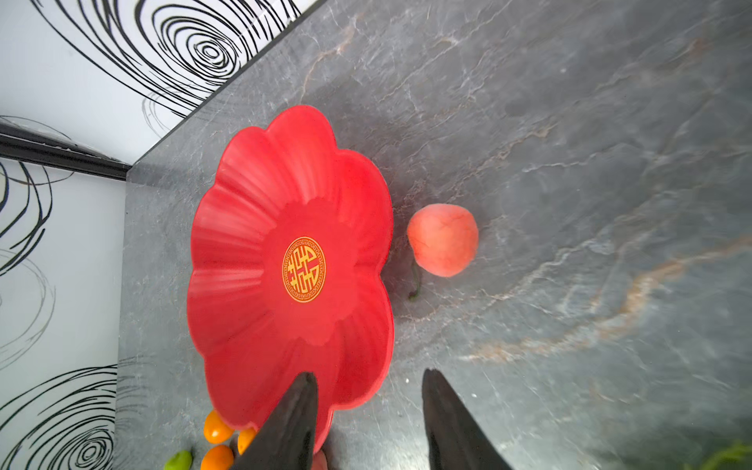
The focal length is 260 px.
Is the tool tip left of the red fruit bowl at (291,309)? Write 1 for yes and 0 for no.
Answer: 0
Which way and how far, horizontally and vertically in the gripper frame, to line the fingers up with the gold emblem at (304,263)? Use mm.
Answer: 65 millimeters left / 53 millimeters down.
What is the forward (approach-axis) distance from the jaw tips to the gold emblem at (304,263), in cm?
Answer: 15.8 centimeters.
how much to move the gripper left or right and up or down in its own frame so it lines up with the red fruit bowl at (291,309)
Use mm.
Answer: 79 millimeters left / 94 millimeters down.
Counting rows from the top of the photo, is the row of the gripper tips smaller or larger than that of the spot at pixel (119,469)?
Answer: Smaller.
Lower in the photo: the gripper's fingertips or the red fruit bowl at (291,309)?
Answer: The gripper's fingertips.
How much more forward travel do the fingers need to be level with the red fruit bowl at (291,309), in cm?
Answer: 14.4 centimeters.
